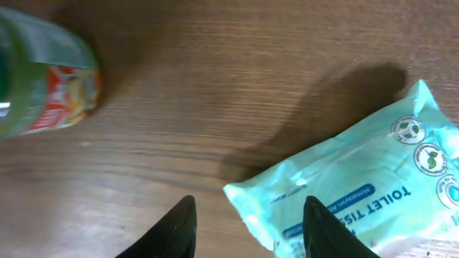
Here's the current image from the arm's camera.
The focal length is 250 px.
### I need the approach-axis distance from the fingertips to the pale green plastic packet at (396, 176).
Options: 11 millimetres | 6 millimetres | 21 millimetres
21 millimetres

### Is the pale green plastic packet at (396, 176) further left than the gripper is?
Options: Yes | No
No

